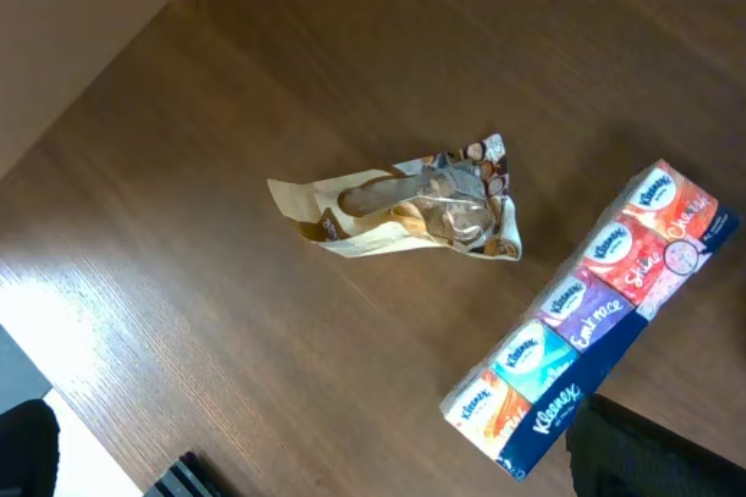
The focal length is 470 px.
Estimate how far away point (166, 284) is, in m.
0.466
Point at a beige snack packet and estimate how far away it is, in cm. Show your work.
Pixel: (428, 202)
Endpoints: (307, 237), (509, 196)
Apparent size = sqrt((509 - 307)**2 + (237 - 196)**2) = 206 px
True size ~ 17.4 cm
Depth = focal length * true size / apparent size = 470 * 17.4 / 206 = 39.7 cm
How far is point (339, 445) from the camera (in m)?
0.425
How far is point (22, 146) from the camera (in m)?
0.495
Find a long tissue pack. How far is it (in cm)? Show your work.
Pixel: (658, 232)
Endpoints: (478, 446), (697, 186)
Apparent size = sqrt((697 - 478)**2 + (446 - 186)**2) = 340 px
True size ~ 26.2 cm
Depth = focal length * true size / apparent size = 470 * 26.2 / 340 = 36.2 cm
